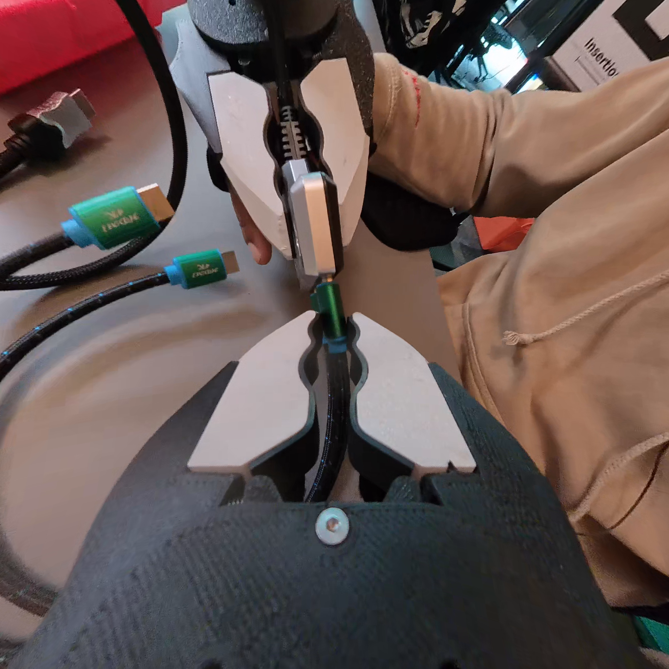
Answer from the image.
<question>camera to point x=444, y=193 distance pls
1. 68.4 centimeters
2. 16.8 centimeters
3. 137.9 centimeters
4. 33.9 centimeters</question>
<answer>4. 33.9 centimeters</answer>
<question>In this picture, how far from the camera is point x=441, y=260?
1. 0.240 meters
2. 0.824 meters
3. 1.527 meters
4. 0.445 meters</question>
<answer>4. 0.445 meters</answer>
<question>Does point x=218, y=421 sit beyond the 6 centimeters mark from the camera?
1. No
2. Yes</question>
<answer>2. Yes</answer>
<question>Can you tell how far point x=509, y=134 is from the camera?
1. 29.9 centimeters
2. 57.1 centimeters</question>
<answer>1. 29.9 centimeters</answer>
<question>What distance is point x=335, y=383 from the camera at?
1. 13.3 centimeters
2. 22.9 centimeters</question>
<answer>1. 13.3 centimeters</answer>
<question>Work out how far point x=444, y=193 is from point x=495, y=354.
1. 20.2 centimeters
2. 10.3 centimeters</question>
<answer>1. 20.2 centimeters</answer>
